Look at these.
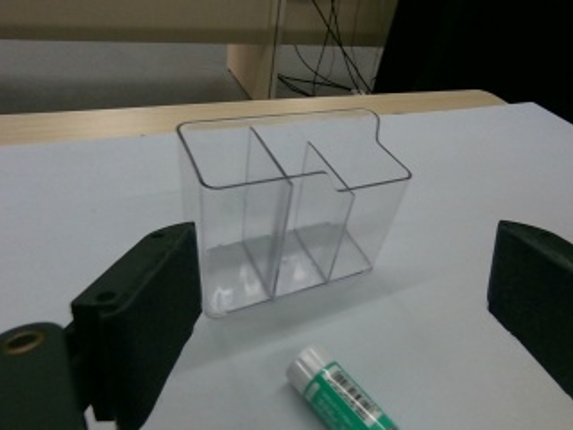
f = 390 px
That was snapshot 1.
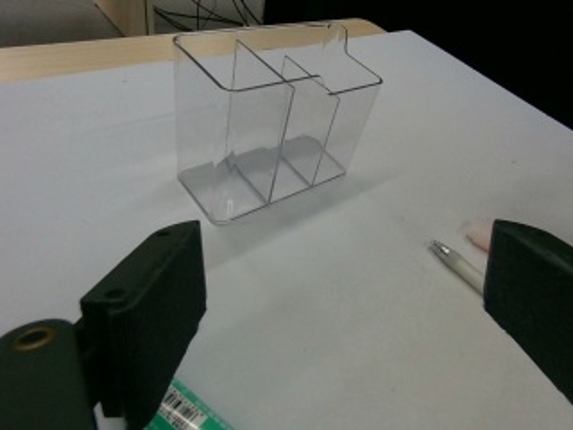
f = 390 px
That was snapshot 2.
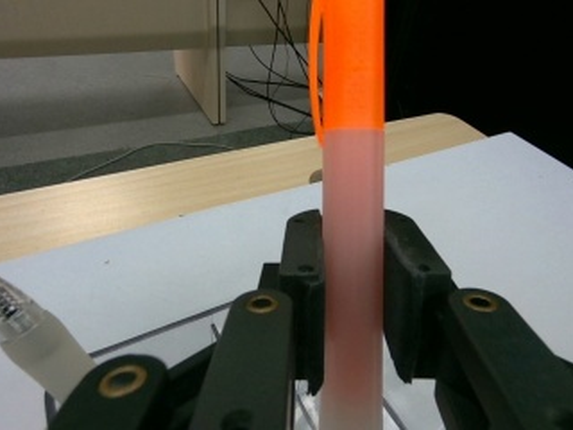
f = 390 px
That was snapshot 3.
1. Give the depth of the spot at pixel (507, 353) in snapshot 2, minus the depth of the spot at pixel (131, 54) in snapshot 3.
-77.7 in.
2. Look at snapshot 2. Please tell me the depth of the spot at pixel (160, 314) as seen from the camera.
2.9 in.
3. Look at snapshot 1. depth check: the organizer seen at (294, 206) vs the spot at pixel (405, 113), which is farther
The spot at pixel (405, 113).
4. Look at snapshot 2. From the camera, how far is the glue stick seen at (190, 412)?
6.3 in.
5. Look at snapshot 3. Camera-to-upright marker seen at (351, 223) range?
3.4 in.
